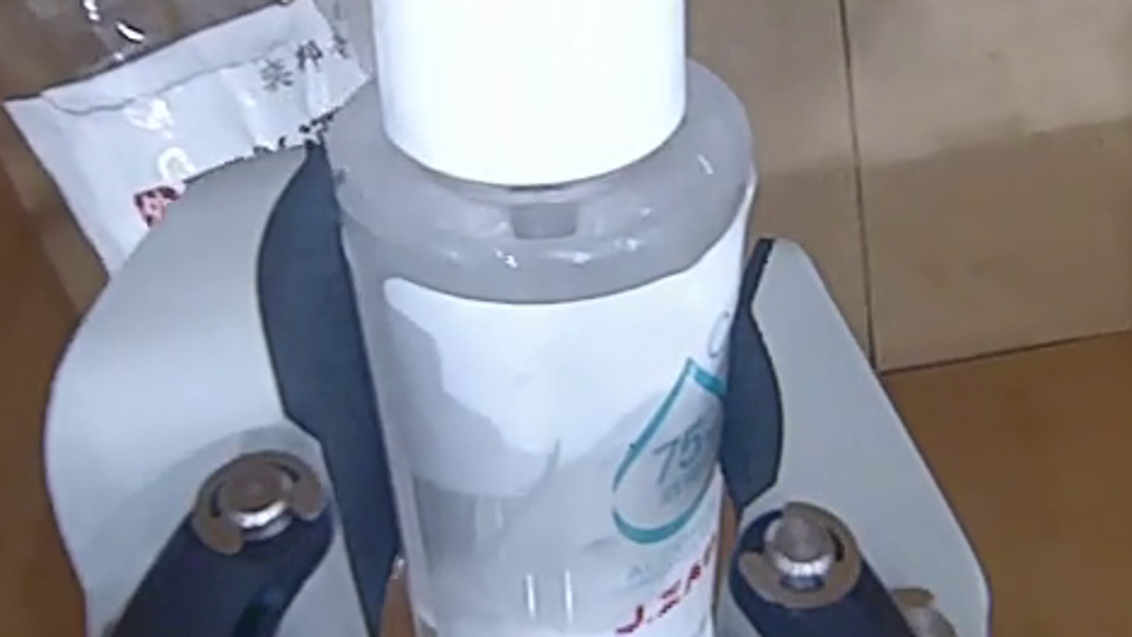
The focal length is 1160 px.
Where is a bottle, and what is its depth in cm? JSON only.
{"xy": [544, 184], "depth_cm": 9.9}
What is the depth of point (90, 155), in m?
0.177
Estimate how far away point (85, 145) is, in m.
0.176
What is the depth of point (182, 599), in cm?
9.1
